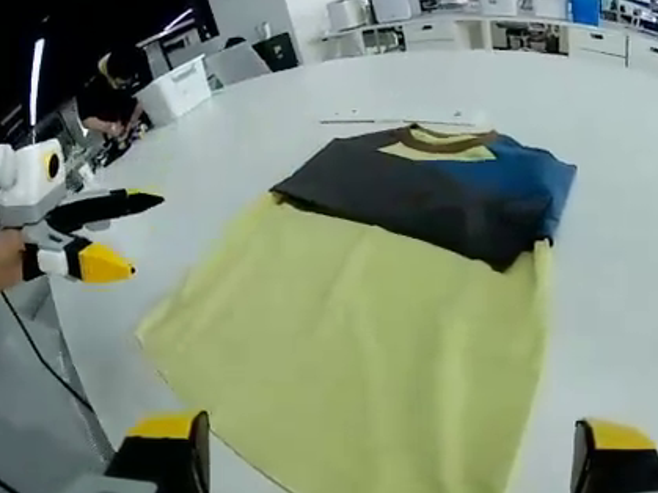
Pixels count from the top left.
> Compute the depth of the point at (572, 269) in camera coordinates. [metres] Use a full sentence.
From where the picture was taken, the point at (572, 269) is about 0.21 metres away.
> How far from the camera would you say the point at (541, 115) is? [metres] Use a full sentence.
The point at (541, 115) sits 0.41 metres from the camera.
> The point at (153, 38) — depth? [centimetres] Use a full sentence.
From the viewpoint of this photo, the point at (153, 38) is 515 centimetres away.
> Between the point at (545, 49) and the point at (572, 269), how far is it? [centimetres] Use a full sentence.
The distance from the point at (572, 269) to the point at (545, 49) is 478 centimetres.
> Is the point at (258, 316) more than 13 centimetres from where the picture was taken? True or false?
true
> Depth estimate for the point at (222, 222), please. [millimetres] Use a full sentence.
From the viewpoint of this photo, the point at (222, 222) is 428 millimetres away.
